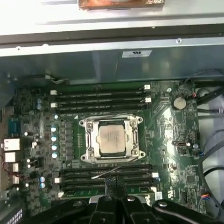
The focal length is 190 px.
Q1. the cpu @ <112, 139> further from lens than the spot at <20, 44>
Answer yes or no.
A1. Yes

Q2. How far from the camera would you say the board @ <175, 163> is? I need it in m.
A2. That's 0.299 m.

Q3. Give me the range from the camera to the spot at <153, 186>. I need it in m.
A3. It's 0.277 m away.

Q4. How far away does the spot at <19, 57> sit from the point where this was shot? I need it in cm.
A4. I'd estimate 16.1 cm.

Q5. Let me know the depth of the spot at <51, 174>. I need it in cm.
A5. Maybe 28.8 cm.

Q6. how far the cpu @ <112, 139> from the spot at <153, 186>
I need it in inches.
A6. 3.7 in or so.

